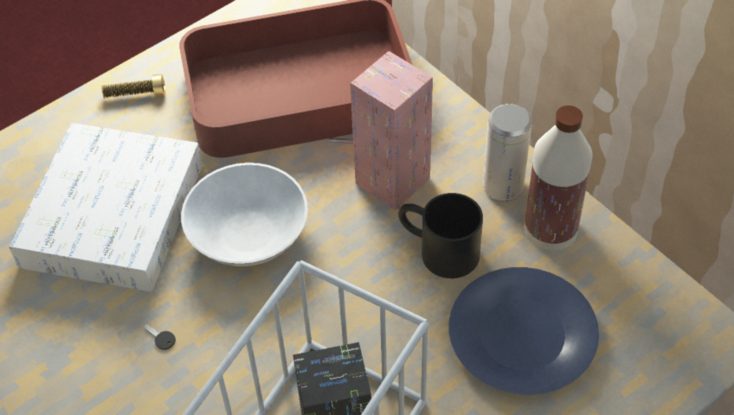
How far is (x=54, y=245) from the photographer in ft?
4.754

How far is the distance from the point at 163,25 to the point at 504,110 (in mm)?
1695

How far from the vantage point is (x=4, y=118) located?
2788 millimetres

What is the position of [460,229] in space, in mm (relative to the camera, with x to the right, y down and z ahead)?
(118, 28, 1492)

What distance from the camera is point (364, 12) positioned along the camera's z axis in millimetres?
1698

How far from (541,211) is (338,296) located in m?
0.267

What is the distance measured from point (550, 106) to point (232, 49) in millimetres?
502

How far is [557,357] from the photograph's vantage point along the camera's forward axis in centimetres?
138.4

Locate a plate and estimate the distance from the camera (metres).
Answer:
(524, 330), 1.408 metres

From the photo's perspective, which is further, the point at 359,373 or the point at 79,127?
the point at 79,127

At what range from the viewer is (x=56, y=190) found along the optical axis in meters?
1.502

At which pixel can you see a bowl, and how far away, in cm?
(244, 213), 152.5 cm

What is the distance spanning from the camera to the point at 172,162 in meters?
1.526

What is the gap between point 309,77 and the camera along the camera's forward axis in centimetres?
167.2

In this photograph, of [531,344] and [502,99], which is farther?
[502,99]

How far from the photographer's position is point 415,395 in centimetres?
135.2

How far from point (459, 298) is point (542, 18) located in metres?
0.515

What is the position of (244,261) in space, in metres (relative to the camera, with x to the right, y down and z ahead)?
(-0.147, 0.065, 1.429)

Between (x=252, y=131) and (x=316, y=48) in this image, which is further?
(x=316, y=48)
